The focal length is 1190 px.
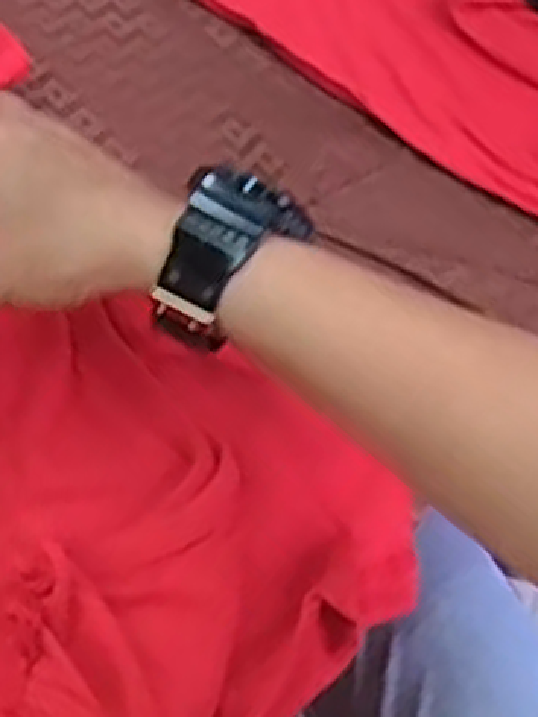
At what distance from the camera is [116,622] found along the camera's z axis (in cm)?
44.7

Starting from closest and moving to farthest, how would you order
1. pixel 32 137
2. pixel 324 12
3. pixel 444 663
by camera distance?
pixel 32 137 < pixel 444 663 < pixel 324 12

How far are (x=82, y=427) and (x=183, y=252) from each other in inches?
5.02

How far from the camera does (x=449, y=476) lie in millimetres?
404

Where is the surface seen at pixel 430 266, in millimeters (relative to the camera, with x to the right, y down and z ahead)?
(82, -47, 611)

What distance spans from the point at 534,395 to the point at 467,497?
4.1 cm

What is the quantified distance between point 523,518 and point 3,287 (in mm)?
199

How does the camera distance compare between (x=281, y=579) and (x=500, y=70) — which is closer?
(x=281, y=579)

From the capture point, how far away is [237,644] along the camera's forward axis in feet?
1.543

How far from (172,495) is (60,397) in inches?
2.94

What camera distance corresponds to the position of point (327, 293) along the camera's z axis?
1.341ft

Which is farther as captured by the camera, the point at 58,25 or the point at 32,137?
the point at 58,25

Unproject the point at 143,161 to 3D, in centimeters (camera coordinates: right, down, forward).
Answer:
(-6.6, -10.4, 62.4)

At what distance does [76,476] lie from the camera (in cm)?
49.1

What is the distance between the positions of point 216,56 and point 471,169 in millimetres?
158

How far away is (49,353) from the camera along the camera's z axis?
53.4 centimetres

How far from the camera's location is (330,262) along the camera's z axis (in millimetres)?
417

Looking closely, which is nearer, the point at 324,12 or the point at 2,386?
the point at 2,386

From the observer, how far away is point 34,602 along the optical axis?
43.1cm

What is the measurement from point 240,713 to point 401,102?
0.346 metres

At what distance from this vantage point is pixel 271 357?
1.356ft

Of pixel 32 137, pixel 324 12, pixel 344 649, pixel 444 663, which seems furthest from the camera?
pixel 324 12

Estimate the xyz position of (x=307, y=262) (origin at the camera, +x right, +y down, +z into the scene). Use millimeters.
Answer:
(13, -34, 415)
